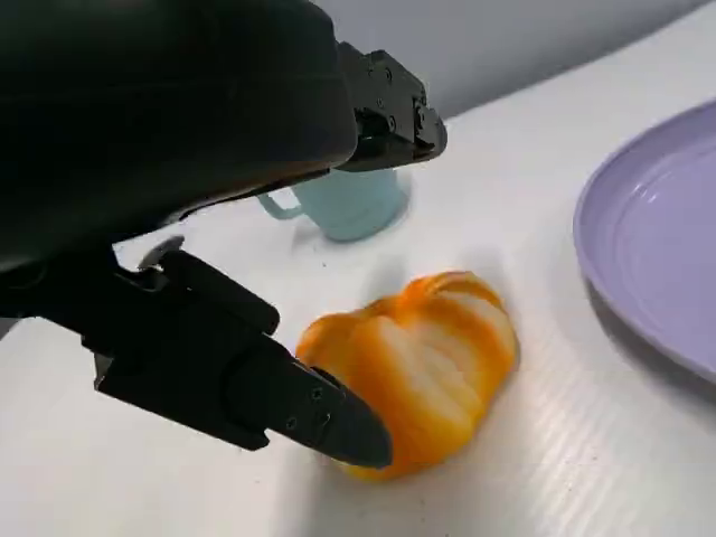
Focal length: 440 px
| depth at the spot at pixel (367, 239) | 33.4 cm |
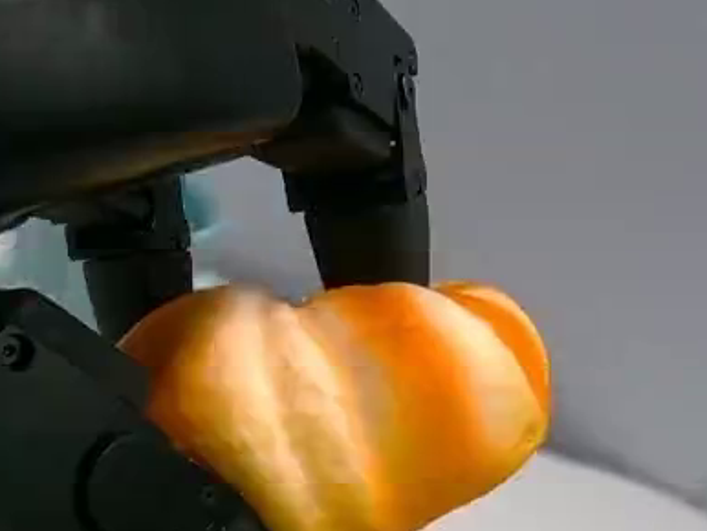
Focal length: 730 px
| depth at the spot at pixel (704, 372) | 40.3 cm |
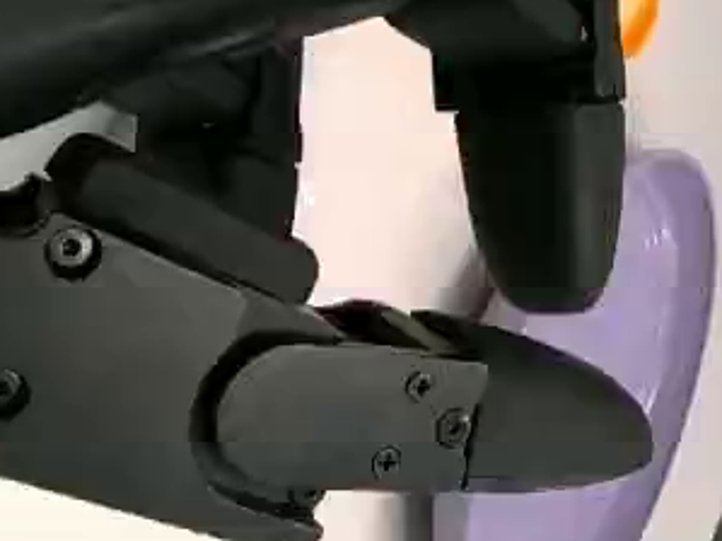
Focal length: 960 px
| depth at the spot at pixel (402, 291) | 26.6 cm |
